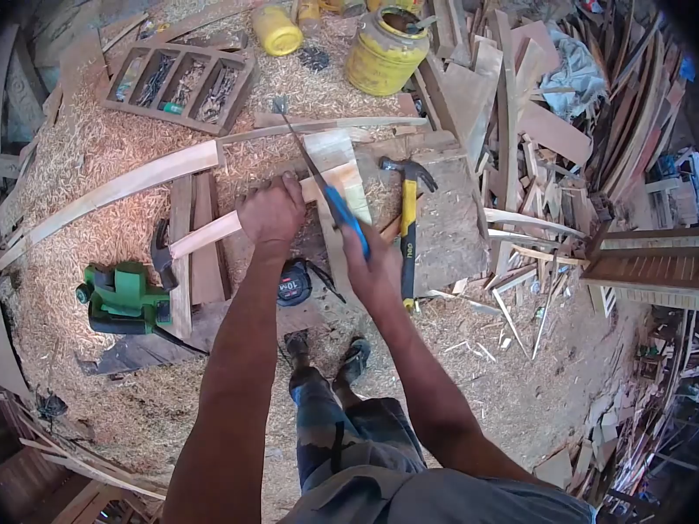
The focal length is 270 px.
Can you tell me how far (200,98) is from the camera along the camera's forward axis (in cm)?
41.1

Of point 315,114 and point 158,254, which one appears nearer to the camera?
point 158,254

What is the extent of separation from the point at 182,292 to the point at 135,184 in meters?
0.228

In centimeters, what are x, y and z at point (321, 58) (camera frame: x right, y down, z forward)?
(-6.3, -50.5, 52.1)

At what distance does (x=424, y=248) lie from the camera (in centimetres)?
57.9

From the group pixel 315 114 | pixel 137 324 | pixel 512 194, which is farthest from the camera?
pixel 512 194

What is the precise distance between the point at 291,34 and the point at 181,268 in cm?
55.0

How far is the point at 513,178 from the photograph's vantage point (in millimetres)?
875

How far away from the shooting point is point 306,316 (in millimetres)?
538

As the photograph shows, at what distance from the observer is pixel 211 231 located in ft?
1.404

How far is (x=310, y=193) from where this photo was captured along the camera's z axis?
1.552 ft

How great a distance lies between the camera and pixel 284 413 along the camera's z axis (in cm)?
118.2

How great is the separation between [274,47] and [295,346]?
116.9 cm

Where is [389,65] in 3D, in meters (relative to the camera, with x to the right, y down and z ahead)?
(0.082, -0.390, 0.422)

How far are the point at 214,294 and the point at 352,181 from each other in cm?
33.5

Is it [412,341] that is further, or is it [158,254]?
[158,254]

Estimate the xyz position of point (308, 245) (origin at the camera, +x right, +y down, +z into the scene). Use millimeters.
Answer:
(-82, -33, 537)

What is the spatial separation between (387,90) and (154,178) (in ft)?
1.700

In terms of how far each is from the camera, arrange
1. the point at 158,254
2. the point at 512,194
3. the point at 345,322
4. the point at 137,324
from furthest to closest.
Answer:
the point at 345,322, the point at 512,194, the point at 158,254, the point at 137,324

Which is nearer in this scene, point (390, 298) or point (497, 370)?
point (390, 298)

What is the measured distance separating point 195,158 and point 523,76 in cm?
111.5

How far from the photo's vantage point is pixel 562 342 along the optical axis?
144.0cm

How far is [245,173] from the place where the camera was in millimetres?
509
